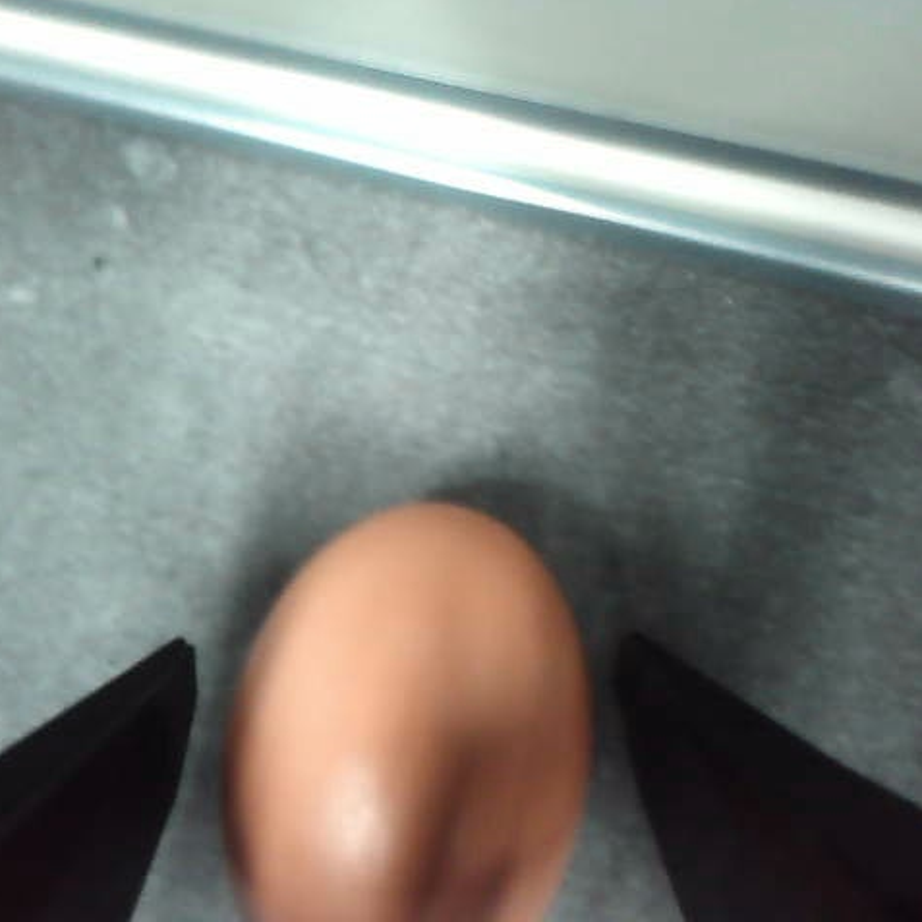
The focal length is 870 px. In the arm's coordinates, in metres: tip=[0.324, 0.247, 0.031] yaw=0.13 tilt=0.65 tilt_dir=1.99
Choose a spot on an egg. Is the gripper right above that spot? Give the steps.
Egg: pixel (408, 743)
Going straight down, the gripper lands at: (410, 664)
Offset right in the image ≈ 0.006 m
Offset up in the image ≈ -0.008 m
Image right, in the arm's axes = (cos(yaw), sin(yaw)) = (cos(0.13), sin(0.13)) = (0.992, 0.130)
Image up, in the arm's axes = (-sin(yaw), cos(yaw)) = (-0.130, 0.992)
Move = offset right · image right + offset up · image up = 0.006 · (0.992, 0.130) + (-0.008) · (-0.130, 0.992) = (0.007, -0.007) m
New position = tip + move = (0.324, 0.247) + (0.007, -0.007) = (0.331, 0.240) m
Length of the move = √(0.007² + (-0.007)²) = 0.010 m
Lined up (within 0.02 m)? 0.010 < 0.02, so yes
